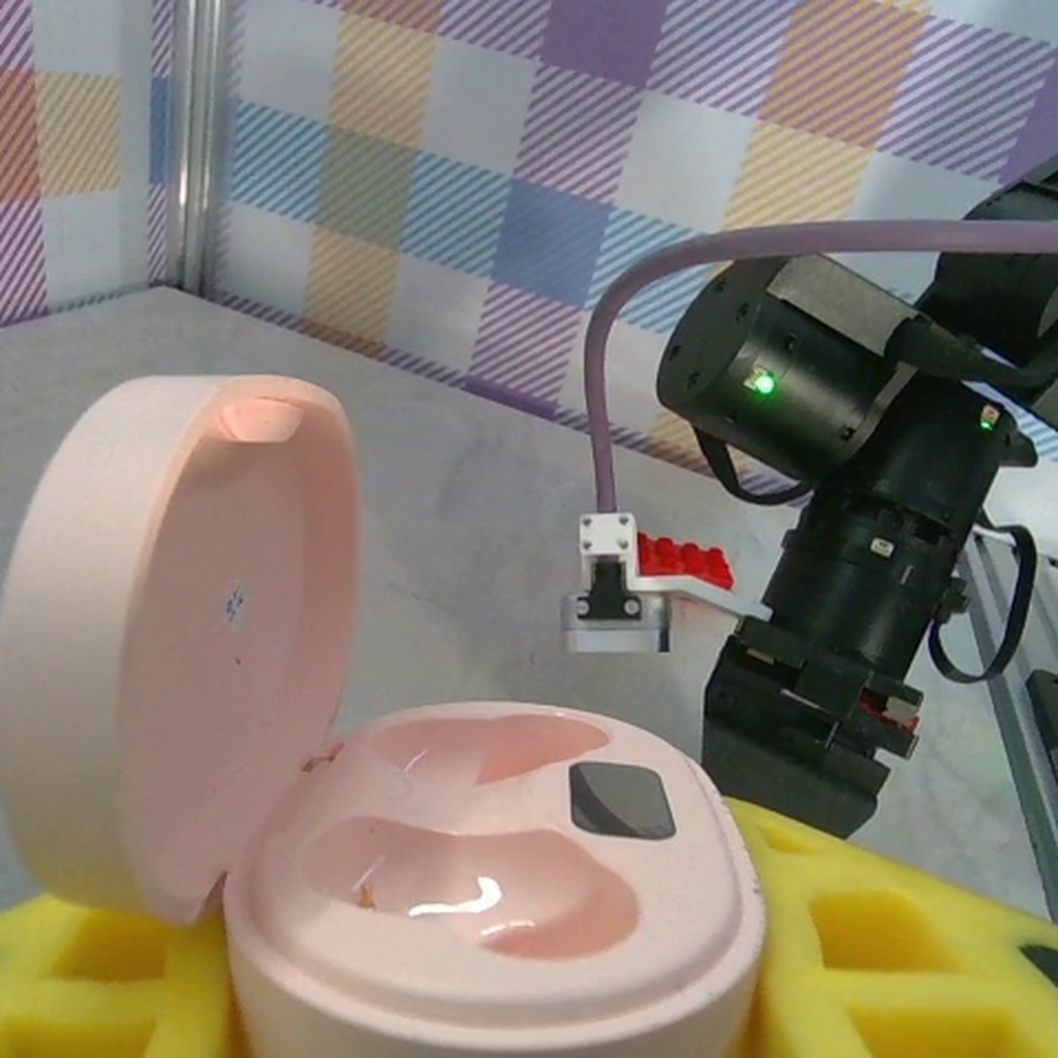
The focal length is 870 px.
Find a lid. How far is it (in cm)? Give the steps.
Pixel: (179, 605)
Edges: (128, 910), (217, 377)
Size in the image = √((217 − 128)² + (910 − 377)²) = 540 px
Real size ≈ 3.6 cm
Distance = focal length × real size ÷ size in the image = 870 × 3.6 ÷ 540 = 5.8 cm
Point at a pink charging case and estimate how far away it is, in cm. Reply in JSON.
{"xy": [468, 876], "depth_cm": 6.5}
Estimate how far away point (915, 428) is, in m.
0.298
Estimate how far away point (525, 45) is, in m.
0.676
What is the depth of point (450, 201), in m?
0.747
